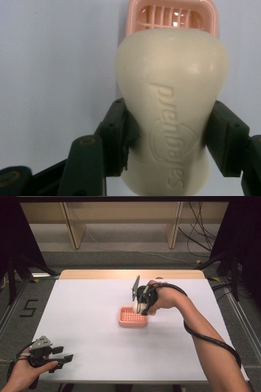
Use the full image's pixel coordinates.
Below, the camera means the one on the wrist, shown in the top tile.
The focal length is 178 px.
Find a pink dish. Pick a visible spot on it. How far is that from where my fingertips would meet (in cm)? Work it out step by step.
Where the fingertips would meet: pixel (162, 111), depth ≈ 11.2 cm
Pink dish: pixel (171, 19), depth ≈ 17.2 cm
Ahead = object depth − fingertip depth = 17.2 − 11.2 = 6.0 cm
Right of the fingertips ≈ 1.4 cm
Down from the fingertips ≈ -8.6 cm
Straight-line distance = √(ahead² + right² + down²) = √(6.0² + 1.4² + (-8.6)²) = 10.6 cm
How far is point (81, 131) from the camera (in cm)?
19.1
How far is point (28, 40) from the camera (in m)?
0.17
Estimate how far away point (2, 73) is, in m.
0.17
